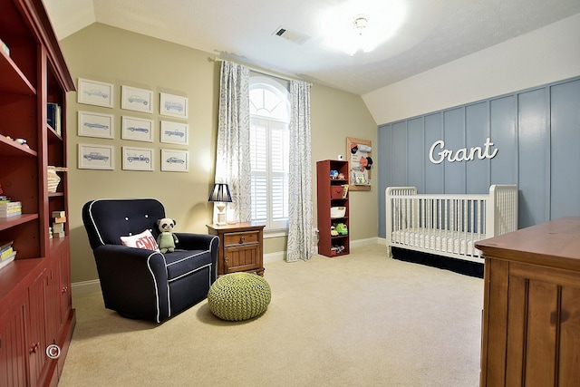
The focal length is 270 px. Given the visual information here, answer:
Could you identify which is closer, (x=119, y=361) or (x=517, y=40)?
(x=119, y=361)

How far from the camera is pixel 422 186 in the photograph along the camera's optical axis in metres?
4.45

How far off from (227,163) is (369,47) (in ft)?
6.96

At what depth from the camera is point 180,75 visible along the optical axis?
10.2ft

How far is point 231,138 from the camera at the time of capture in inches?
131

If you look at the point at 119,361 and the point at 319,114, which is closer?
the point at 119,361

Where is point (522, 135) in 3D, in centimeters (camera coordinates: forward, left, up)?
(340, -292, 73)

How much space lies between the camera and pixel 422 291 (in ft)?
8.73

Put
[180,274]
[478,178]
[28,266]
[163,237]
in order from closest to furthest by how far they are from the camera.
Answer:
1. [28,266]
2. [180,274]
3. [163,237]
4. [478,178]

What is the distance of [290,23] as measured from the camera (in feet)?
8.83

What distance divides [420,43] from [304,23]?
1.42 metres

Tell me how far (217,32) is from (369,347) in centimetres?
316

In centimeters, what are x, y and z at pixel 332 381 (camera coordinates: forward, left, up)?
(140, -22, -97)

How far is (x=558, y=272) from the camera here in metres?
0.74

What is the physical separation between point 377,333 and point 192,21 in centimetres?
318

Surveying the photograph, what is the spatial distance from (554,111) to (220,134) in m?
3.93

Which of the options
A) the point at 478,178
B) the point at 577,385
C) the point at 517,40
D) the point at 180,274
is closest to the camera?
the point at 577,385

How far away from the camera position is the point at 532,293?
775 millimetres

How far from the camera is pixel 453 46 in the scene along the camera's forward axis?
3.18m

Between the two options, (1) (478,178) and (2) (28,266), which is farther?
(1) (478,178)

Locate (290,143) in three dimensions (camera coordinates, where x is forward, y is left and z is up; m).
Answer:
(3.87, -0.01, 0.71)

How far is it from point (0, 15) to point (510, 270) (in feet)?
7.44

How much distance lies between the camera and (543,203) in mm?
3252
